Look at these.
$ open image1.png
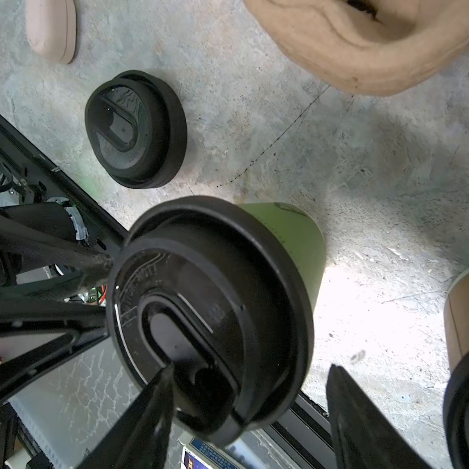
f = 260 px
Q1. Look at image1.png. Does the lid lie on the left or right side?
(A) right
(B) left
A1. (B)

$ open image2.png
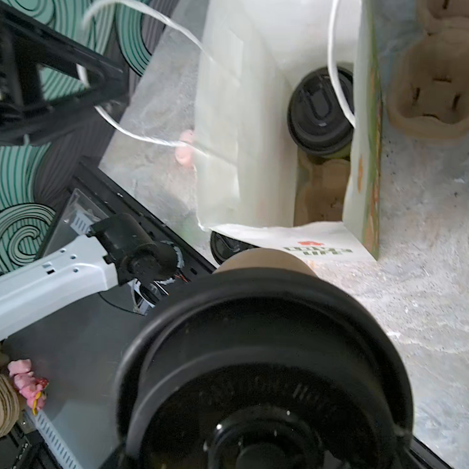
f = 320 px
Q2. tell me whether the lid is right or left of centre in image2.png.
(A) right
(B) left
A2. (A)

